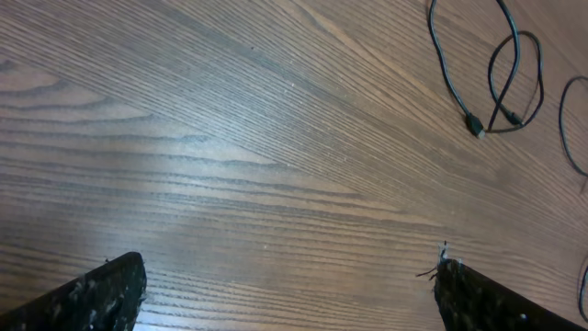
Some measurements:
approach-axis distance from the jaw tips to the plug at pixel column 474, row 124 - 33 cm
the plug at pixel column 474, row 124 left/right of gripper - Right
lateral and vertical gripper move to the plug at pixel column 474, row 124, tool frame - Right 25 cm; down 6 cm
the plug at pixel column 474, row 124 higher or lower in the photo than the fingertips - Higher
